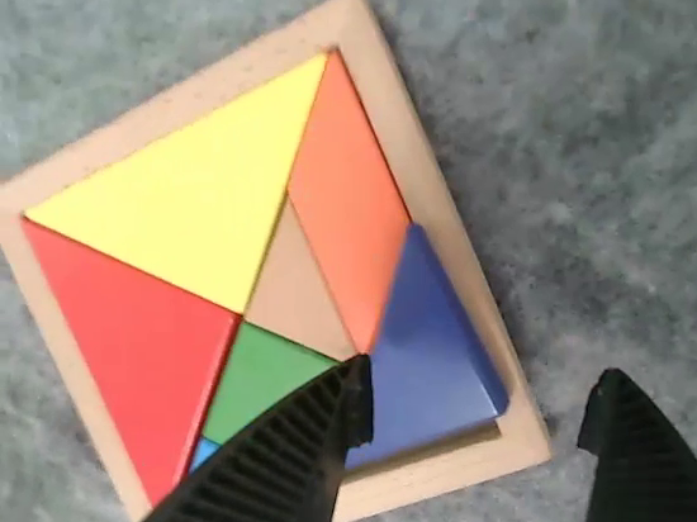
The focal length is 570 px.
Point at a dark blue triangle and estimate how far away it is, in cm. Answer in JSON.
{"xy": [426, 347], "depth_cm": 14.6}
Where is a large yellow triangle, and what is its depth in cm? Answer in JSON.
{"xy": [191, 195], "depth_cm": 15.3}
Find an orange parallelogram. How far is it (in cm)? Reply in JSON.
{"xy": [349, 195], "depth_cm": 14.3}
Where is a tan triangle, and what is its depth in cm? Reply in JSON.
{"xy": [295, 284], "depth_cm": 15.1}
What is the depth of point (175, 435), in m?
0.166
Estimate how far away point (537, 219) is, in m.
0.141
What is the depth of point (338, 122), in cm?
14.1
